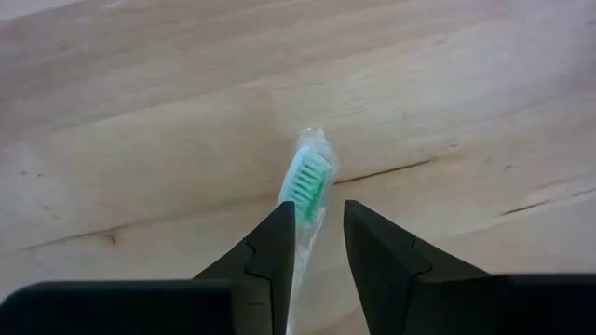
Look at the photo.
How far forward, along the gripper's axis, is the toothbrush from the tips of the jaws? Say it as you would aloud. Twenty-one millimetres
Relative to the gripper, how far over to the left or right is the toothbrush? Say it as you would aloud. Left: four millimetres
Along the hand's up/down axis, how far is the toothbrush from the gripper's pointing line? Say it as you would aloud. Up: eleven millimetres
